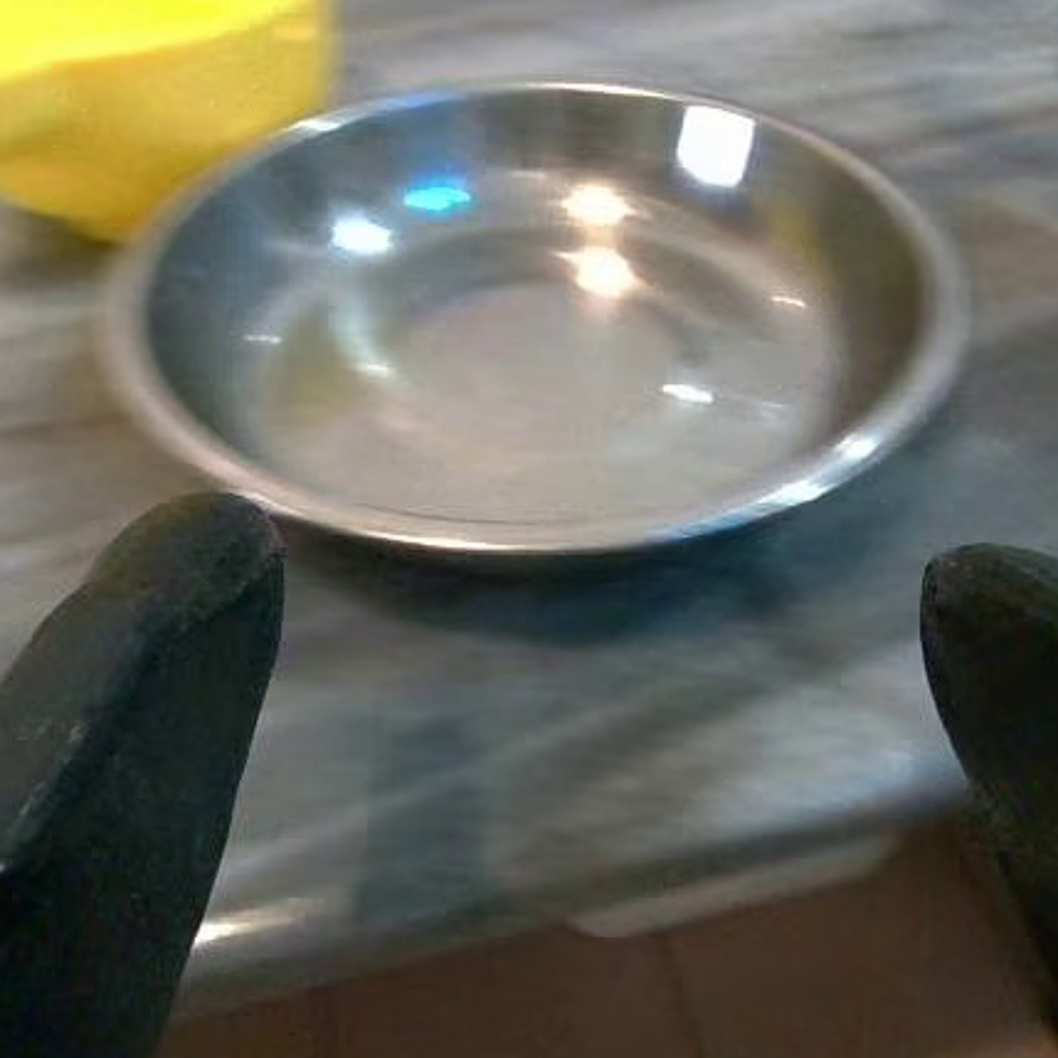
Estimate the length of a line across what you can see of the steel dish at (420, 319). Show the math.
Real span ≈ 15.6 cm
Edges: (99, 319), (967, 319)
Span in pixels = 967 - 99 = 868 px
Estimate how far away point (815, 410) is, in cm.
19.3
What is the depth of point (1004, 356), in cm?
21.3
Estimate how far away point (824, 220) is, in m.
0.22
